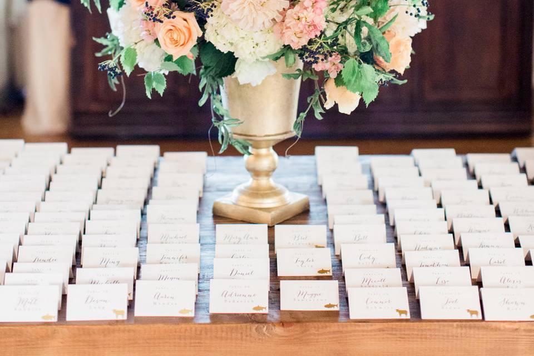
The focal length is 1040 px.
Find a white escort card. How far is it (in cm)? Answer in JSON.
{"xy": [450, 302], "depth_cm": 152.5}
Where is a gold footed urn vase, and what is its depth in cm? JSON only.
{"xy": [262, 136], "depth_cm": 181.1}
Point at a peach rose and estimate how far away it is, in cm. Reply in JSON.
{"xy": [179, 34], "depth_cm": 160.3}
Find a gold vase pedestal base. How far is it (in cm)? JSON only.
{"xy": [262, 213], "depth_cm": 181.5}
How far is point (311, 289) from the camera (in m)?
1.551
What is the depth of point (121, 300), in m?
1.527
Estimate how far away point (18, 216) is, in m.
1.761
